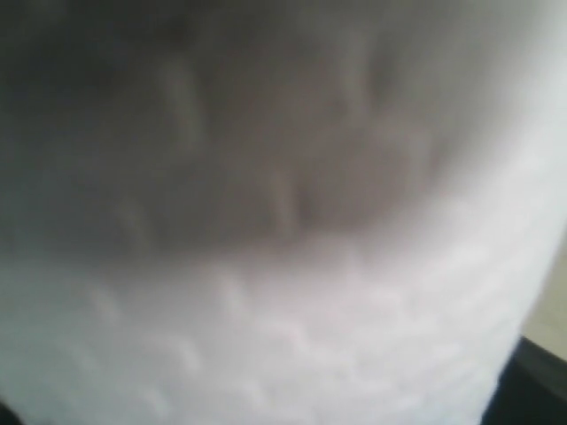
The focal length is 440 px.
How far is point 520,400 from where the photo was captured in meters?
0.089

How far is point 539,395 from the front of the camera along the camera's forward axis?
8.3 cm
